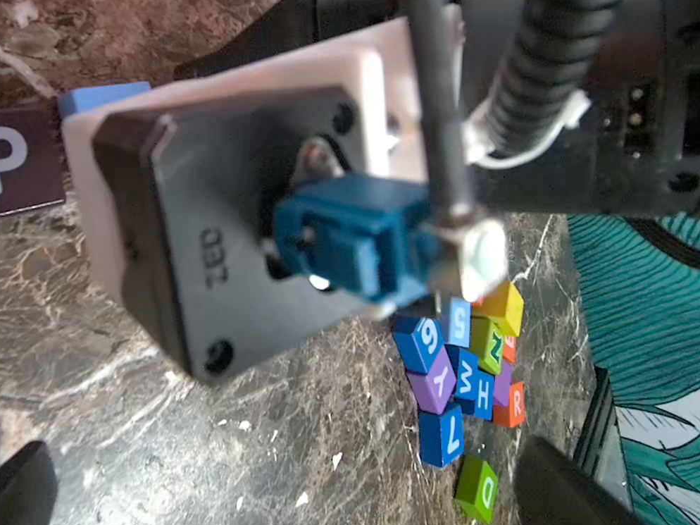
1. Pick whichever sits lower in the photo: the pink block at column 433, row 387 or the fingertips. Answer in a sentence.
The fingertips are lower in the photo.
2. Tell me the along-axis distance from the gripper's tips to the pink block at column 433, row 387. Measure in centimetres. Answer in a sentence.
Looking down the gripper's axis, the fingertips are behind the pink block at column 433, row 387 by 14.6 cm.
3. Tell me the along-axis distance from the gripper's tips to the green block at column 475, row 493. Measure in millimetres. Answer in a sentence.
Along the gripper's pointing direction, the green block at column 475, row 493 lies ahead of the fingertips by 139 mm.
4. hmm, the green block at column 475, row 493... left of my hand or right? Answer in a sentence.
Relative to the gripper, the green block at column 475, row 493 is on the right.
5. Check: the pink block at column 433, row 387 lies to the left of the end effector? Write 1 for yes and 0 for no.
0
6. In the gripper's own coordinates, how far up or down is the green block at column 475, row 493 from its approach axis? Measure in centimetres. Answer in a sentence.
The up/down offset of the green block at column 475, row 493 from the tool axis, in the gripper's frame, is 22.7 cm down.
